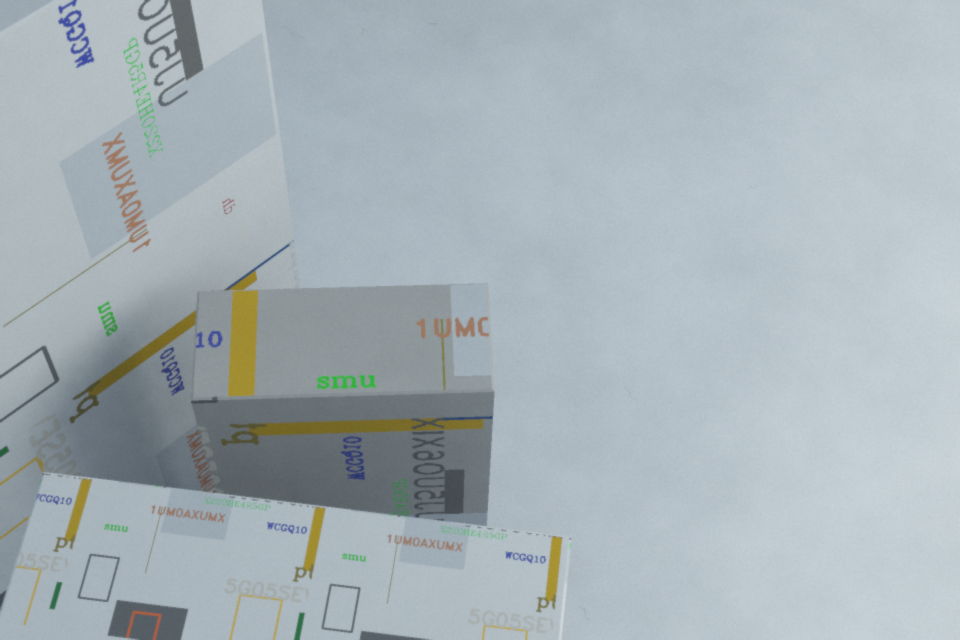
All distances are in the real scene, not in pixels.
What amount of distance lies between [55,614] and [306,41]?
0.439 meters

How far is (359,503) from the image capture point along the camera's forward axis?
562mm

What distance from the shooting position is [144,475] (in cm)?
60.5

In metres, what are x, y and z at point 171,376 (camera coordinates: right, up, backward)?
(-0.113, -0.021, -0.572)

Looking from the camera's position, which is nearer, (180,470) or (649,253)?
(180,470)

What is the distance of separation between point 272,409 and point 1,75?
14.3 cm

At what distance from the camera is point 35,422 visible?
527 millimetres

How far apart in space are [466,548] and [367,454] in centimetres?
8.6

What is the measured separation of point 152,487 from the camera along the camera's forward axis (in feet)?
1.518

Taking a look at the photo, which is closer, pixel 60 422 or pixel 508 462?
pixel 60 422

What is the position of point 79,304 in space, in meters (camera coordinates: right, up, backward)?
(-0.129, 0.005, -0.501)

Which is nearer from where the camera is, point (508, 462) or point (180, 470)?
point (180, 470)

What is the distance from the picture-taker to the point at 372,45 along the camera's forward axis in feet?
2.668

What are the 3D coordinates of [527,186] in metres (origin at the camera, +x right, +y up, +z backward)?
(0.023, 0.066, -0.765)

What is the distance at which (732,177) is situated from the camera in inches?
30.36

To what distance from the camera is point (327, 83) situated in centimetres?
79.8

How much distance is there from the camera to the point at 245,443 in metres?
0.520

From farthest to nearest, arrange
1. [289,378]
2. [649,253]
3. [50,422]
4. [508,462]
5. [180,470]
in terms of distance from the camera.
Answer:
[649,253]
[508,462]
[180,470]
[50,422]
[289,378]

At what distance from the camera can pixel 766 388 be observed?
70.6 centimetres

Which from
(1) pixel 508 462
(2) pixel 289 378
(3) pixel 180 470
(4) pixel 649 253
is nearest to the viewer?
(2) pixel 289 378

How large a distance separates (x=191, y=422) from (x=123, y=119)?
177mm

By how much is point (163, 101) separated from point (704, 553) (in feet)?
1.045

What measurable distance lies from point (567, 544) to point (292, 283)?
0.607 feet
